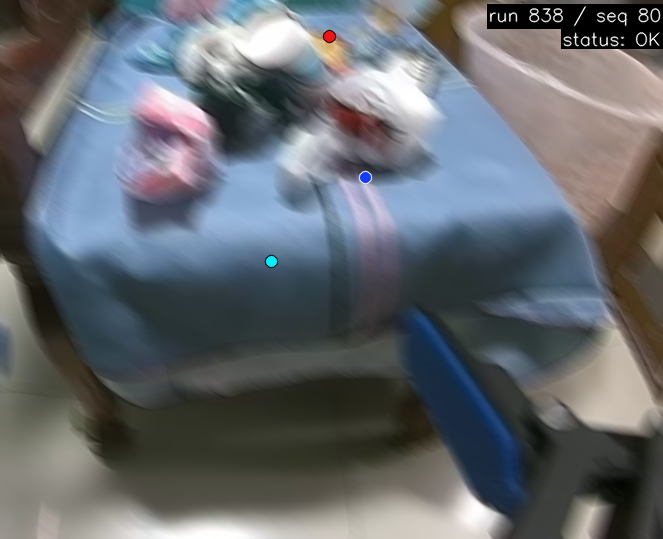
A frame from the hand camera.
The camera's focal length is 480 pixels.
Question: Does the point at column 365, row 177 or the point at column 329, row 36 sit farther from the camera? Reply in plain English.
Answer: Comparing the point at column 365, row 177 with the point at column 329, row 36, the object at greater depth is the point at column 329, row 36.

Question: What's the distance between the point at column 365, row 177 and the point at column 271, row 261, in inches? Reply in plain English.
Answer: Measured in 3D, the distance from the point at column 365, row 177 to the point at column 271, row 261 is 3.8 inches.

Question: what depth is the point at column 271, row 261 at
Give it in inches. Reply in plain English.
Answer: Along the camera's viewing axis, the point at column 271, row 261 is 11.9 inches out.

